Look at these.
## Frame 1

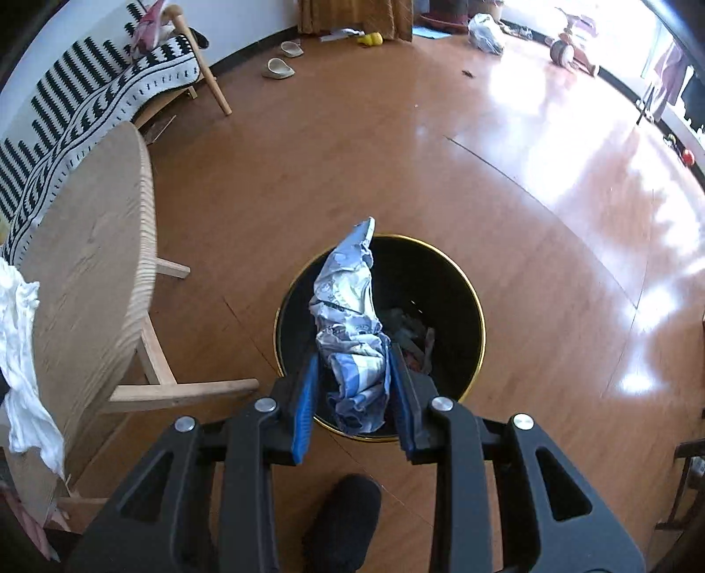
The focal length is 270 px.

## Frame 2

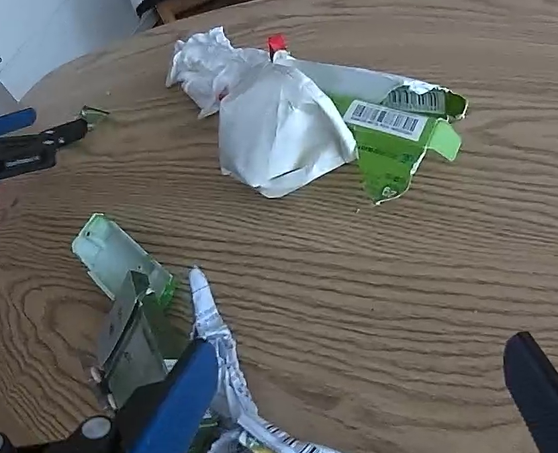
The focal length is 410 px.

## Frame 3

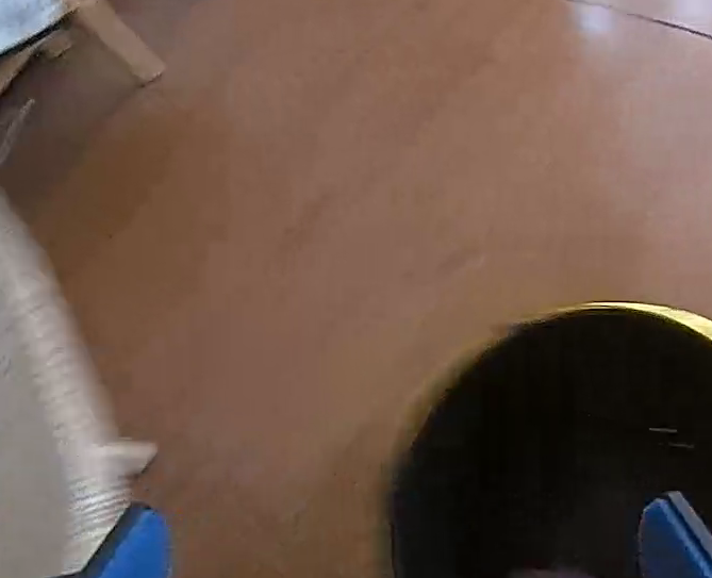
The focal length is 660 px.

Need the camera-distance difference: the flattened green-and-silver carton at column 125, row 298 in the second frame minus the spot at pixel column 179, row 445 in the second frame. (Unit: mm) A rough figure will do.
120
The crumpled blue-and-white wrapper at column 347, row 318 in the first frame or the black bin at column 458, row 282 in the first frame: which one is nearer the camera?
crumpled blue-and-white wrapper
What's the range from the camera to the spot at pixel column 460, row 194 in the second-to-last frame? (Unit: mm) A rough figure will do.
198
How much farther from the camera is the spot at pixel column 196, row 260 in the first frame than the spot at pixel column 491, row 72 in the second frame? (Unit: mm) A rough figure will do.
439
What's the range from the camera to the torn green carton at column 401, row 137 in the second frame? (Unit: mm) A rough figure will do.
189
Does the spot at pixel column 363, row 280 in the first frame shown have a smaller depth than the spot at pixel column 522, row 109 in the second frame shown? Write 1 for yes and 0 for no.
1
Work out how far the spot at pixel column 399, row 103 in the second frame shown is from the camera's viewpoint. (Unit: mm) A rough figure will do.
203
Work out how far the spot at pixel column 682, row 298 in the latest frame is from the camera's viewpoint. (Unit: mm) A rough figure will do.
584
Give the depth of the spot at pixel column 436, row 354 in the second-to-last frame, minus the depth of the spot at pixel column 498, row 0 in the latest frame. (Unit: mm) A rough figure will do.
-745
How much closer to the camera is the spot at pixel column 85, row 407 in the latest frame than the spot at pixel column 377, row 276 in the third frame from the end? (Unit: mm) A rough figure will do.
175
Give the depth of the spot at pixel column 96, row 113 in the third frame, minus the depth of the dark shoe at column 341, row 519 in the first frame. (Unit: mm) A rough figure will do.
970
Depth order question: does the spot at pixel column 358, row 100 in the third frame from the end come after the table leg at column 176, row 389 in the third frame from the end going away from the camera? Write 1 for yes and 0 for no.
1
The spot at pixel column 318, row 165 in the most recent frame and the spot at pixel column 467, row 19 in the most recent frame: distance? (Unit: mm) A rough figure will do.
319
